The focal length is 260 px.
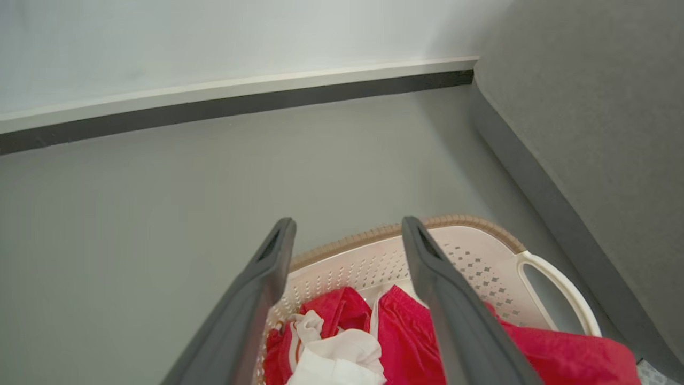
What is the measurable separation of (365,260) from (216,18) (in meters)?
0.40

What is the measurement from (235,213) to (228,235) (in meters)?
0.04

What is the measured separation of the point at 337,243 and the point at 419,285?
157mm

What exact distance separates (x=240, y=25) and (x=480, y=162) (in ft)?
1.60

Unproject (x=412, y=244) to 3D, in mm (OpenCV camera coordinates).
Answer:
(25, 14, 90)

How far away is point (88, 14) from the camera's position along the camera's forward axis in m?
0.31

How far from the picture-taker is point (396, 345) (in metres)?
0.30

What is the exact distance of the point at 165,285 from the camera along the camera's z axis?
345 mm

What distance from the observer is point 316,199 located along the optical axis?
44.0 centimetres

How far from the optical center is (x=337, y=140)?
508 millimetres

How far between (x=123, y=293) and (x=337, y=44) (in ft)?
1.67

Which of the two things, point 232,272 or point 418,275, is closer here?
point 418,275

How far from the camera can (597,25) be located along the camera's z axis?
27.9 cm

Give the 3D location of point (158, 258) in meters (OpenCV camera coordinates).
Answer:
(-0.258, 0.078, 0.361)

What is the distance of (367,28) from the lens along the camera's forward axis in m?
0.45

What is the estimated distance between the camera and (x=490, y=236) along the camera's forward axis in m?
0.27

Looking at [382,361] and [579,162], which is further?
[579,162]

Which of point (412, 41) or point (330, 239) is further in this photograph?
point (412, 41)

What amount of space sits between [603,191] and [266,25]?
516 mm

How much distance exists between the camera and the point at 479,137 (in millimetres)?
553

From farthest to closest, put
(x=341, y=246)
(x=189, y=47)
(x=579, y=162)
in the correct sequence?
(x=189, y=47) > (x=579, y=162) > (x=341, y=246)

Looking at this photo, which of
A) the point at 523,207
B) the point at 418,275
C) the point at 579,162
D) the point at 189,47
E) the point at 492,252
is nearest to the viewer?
the point at 418,275

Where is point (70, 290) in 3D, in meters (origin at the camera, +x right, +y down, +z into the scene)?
(-0.357, 0.115, 0.325)
